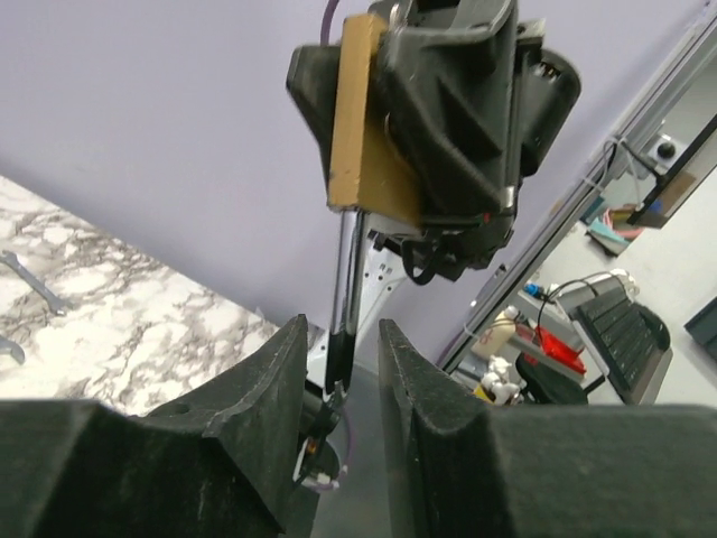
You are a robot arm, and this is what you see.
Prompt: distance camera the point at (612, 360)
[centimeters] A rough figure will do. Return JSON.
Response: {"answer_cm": 57}

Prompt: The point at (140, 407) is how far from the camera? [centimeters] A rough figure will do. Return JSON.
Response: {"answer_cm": 58}

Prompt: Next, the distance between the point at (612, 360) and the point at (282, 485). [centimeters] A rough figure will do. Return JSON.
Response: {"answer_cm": 59}

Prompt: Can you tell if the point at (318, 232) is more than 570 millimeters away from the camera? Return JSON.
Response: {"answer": true}

